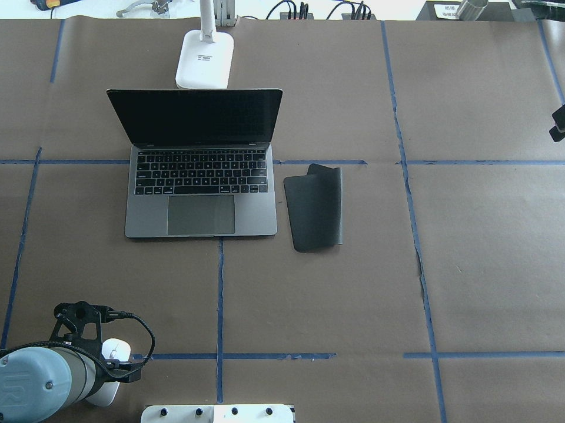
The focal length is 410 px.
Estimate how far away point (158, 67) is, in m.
0.984
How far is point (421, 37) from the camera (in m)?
1.025
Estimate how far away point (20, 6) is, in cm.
119.6
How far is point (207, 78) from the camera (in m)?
0.945
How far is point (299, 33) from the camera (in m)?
1.028
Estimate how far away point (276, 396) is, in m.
0.735
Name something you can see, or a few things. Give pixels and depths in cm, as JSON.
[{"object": "grey laptop", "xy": [200, 164], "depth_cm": 89.0}, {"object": "black mouse pad", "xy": [315, 197], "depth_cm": 86.2}, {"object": "white computer mouse", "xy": [112, 349], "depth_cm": 73.9}, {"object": "grabber stick tool", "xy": [160, 6], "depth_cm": 116.8}, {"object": "white desk lamp", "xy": [204, 61], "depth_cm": 96.9}, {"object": "black box with cylinder", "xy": [465, 9], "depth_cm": 107.8}]
